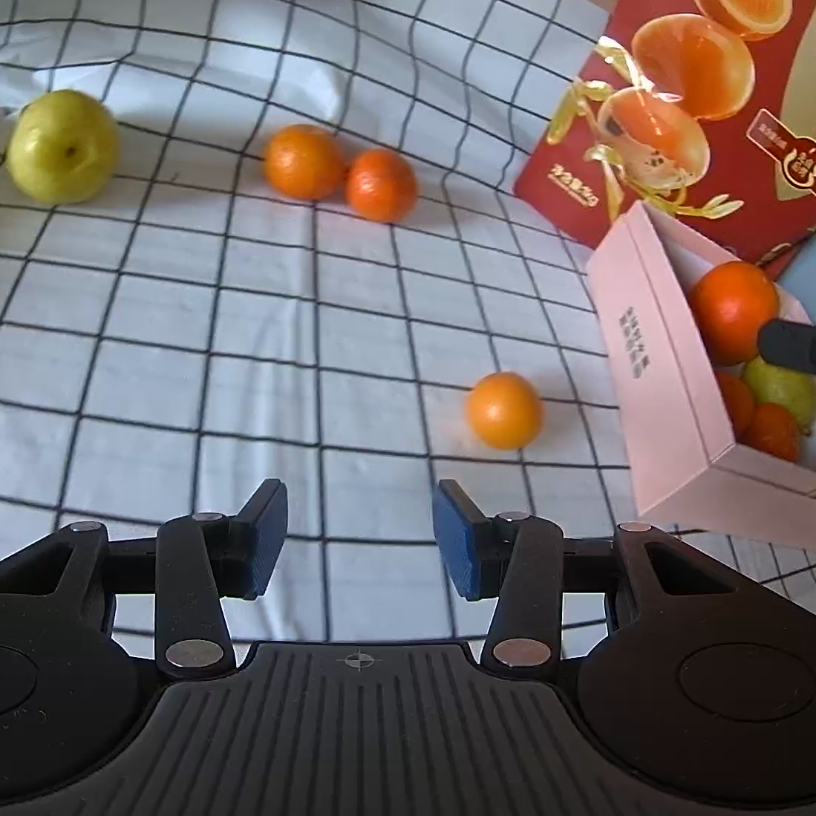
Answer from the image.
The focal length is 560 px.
Please state whether the small orange near (382, 188) is down or up from the pink box near (691, 476) in the image frame.
Answer:
up
Does the pink box near (691, 476) need moving right or left to be centred horizontally in the frame?
Answer:
left
Check this for me: is the small orange near (382, 188) wider than 19mm? Return a boolean.
Answer:
true
Which direction, right or left, would a robot push the small orange near (382, 188) to get it to the pink box near (691, 476)?
Answer:
right
